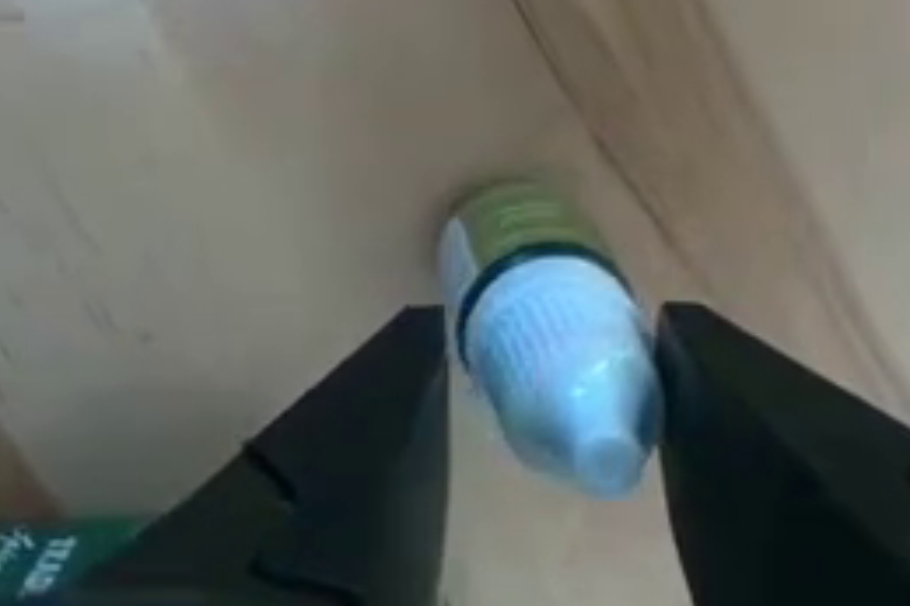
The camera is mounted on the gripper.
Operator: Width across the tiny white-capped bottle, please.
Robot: 1.6 cm.
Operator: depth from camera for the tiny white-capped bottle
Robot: 10.1 cm.
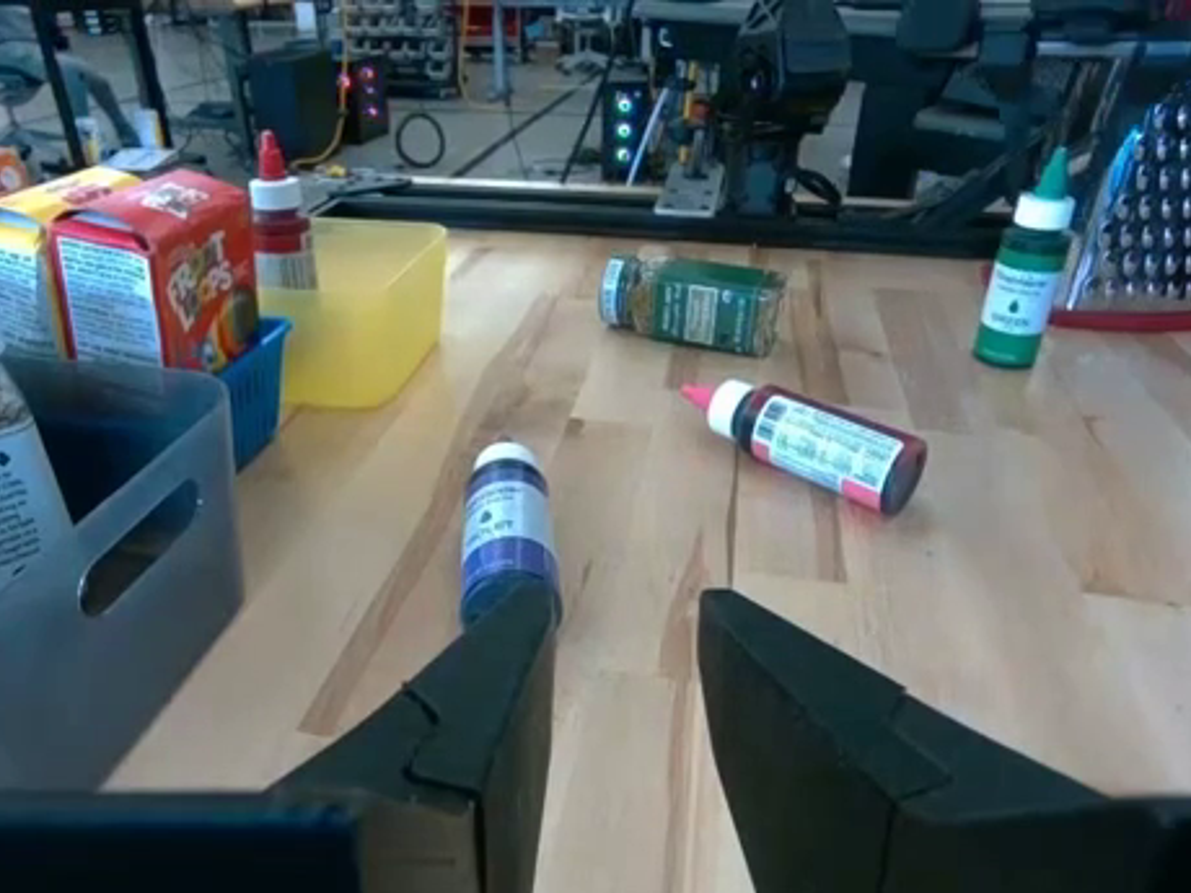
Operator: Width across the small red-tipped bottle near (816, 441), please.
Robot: 3.4 cm.
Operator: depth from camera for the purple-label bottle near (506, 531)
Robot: 31.0 cm.
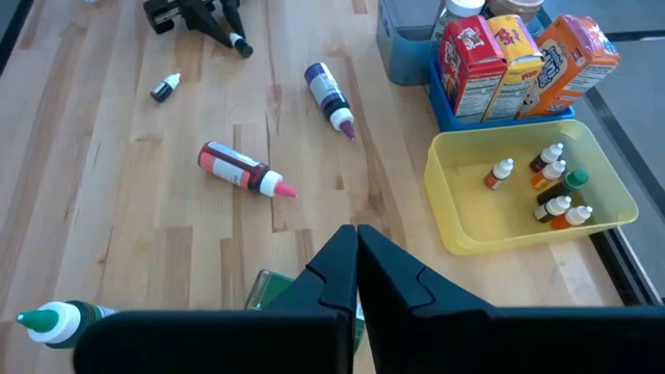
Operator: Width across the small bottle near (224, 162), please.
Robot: 3.2 cm.
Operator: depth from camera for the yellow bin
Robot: 38.7 cm.
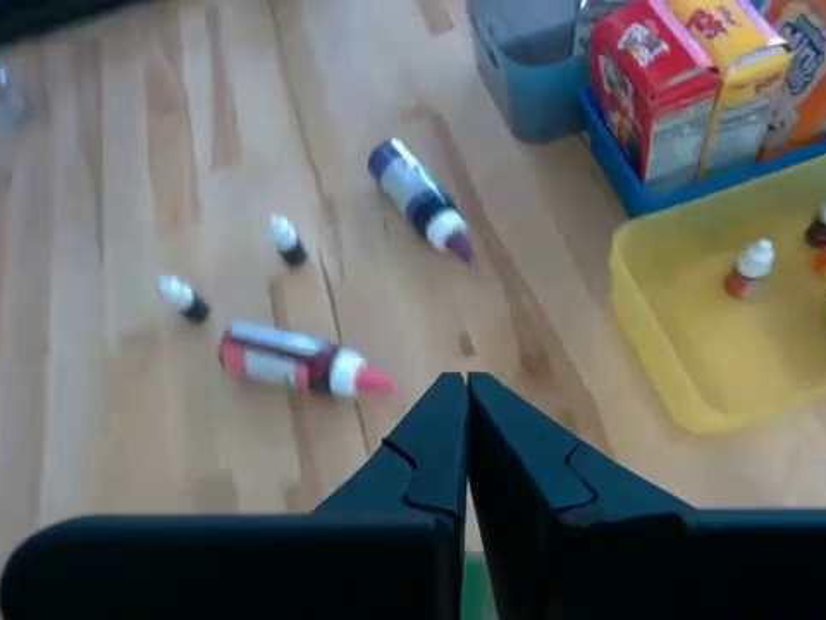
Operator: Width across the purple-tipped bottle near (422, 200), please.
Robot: 3.2 cm.
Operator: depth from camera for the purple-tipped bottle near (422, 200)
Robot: 39.8 cm.
